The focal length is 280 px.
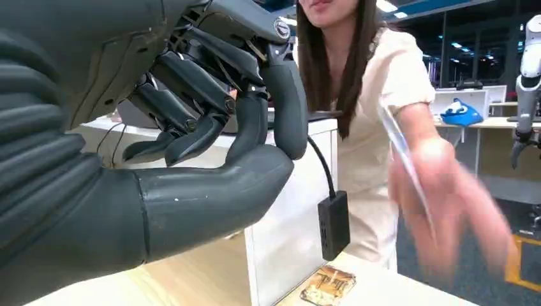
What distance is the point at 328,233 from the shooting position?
341 millimetres
